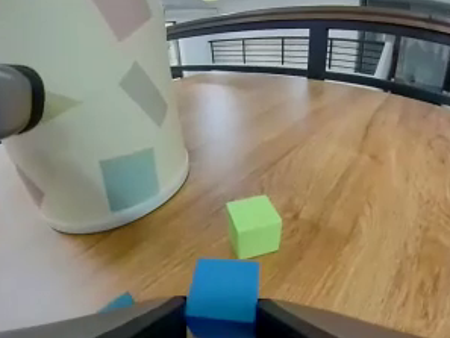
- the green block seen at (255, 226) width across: 1.3 in
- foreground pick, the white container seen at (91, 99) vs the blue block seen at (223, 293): the blue block
